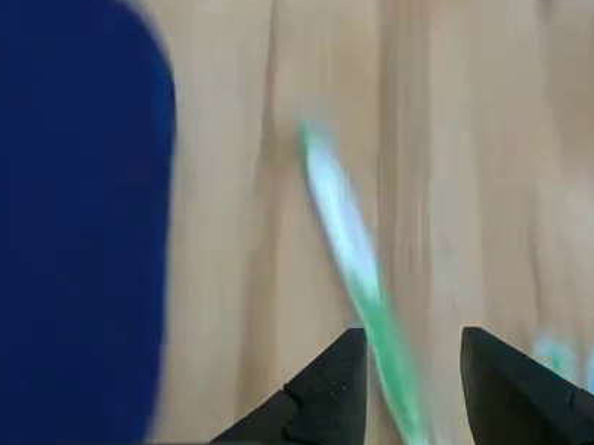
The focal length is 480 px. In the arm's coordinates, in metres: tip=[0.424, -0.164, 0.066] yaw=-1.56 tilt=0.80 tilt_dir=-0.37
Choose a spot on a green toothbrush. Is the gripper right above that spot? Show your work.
Green toothbrush: at (362, 278)
Where the gripper would land: (333, 379)
Gap right in the picture: about 0.007 m
Gap up in the picture: about 0.036 m
Picture right, in the arm's axes = (cos(yaw), sin(yaw)) = (cos(-1.56), sin(-1.56)) = (0.011, -1.000)
Picture up, in the arm's axes = (-sin(yaw), cos(yaw)) = (1.000, 0.011)
Move = gap right * picture right + gap up * picture up = 0.007 * (0.011, -1.000) + 0.036 * (1.000, 0.011) = (0.036, -0.007) m
New position = tip + move = (0.424, -0.164) + (0.036, -0.007) = (0.460, -0.171) m
Length of the move = sqrt(0.036^2 + (-0.007)^2) = 0.037 m
Lined up (within 0.02 m)? 0.037 >= 0.02, so no
